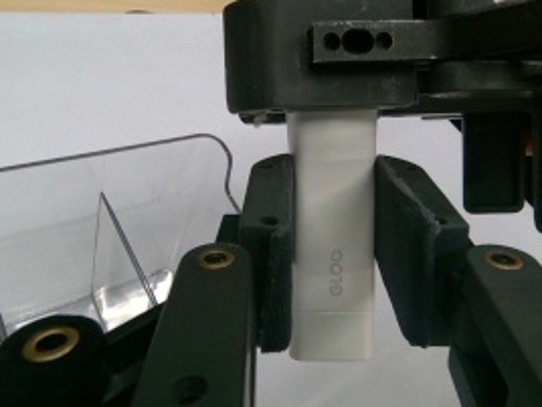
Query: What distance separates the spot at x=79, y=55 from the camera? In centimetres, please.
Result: 32.5
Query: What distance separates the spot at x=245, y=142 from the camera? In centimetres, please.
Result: 32.9
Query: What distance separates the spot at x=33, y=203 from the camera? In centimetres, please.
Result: 15.1
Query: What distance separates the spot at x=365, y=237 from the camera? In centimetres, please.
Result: 9.6
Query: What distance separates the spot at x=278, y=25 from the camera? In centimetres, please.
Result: 7.9
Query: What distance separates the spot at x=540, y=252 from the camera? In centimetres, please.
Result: 36.9
